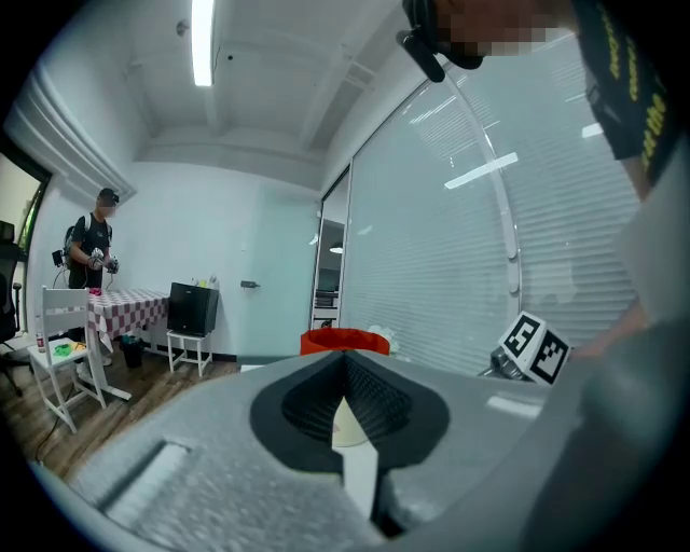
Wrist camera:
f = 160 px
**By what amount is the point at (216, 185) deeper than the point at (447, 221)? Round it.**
1.1 metres.

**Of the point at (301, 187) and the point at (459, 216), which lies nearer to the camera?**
The point at (459, 216).

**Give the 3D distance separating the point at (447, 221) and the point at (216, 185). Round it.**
2.6 metres.

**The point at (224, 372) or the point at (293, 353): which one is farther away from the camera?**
The point at (293, 353).

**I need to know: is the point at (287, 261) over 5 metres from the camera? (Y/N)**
N.

